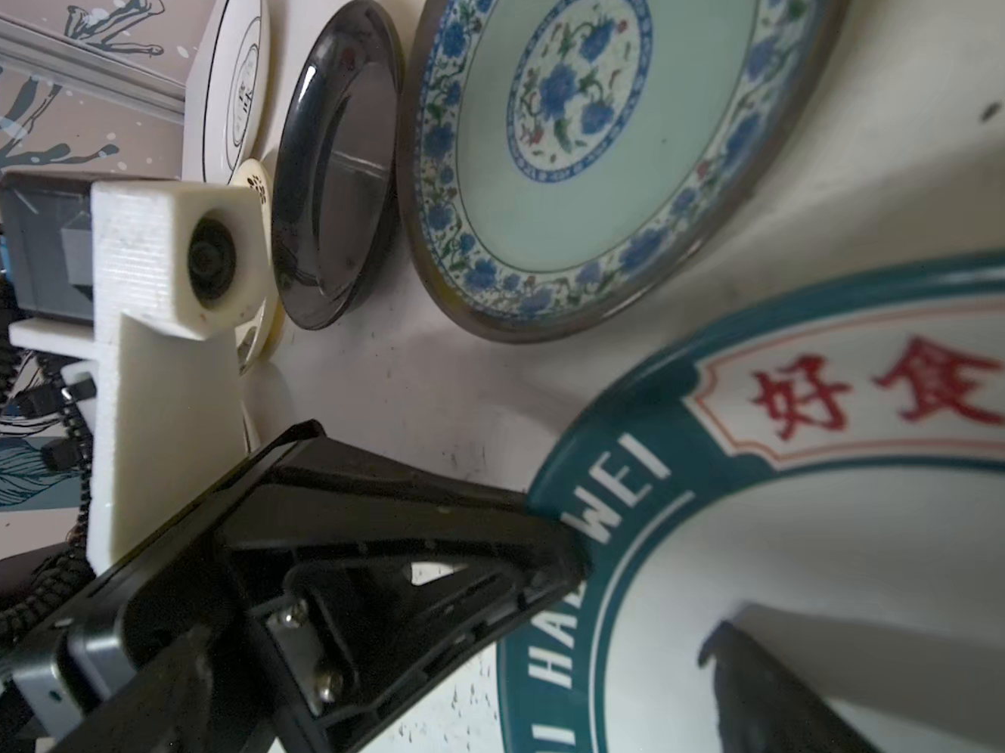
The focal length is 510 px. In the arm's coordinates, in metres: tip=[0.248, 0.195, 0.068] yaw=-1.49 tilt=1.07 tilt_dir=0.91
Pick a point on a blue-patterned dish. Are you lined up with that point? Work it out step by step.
Blue-patterned dish: at (620, 54)
Spot straight below the gripper: (617, 610)
Error right in the image ≈ 0.009 m
Error up in the image ≈ 0.136 m
Image right, in the arm's axes = (cos(yaw), sin(yaw)) = (cos(-1.49), sin(-1.49)) = (0.081, -0.997)
Image up, in the arm's axes = (-sin(yaw), cos(yaw)) = (0.997, 0.081)
Move = error right * image right + error up * image up = 0.009 * (0.081, -0.997) + 0.136 * (0.997, 0.081) = (0.136, 0.002) m
Target = tip + move = (0.248, 0.195) + (0.136, 0.002) = (0.384, 0.197) m
Distance to move = sqrt(0.136^2 + 0.002^2) = 0.136 m
Lined up (within 0.02 m)? 0.136 >= 0.02, so no
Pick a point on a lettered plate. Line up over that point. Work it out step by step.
Lettered plate: at (892, 476)
Spot straight below the gripper: (617, 610)
Error right in the image ≈ 0.056 m
Error up in the image ≈ 0.032 m
Image right, in the arm's axes = (cos(yaw), sin(yaw)) = (cos(-1.49), sin(-1.49)) = (0.081, -0.997)
Image up, in the arm's axes = (-sin(yaw), cos(yaw)) = (0.997, 0.081)
Move = error right * image right + error up * image up = 0.056 * (0.081, -0.997) + 0.032 * (0.997, 0.081) = (0.036, -0.053) m
Target = tip + move = (0.248, 0.195) + (0.036, -0.053) = (0.284, 0.142) m
Distance to move = sqrt(0.036^2 + (-0.053)^2) = 0.064 m
Lined up before the move (within 0.02 m)? 0.064 >= 0.02, so no
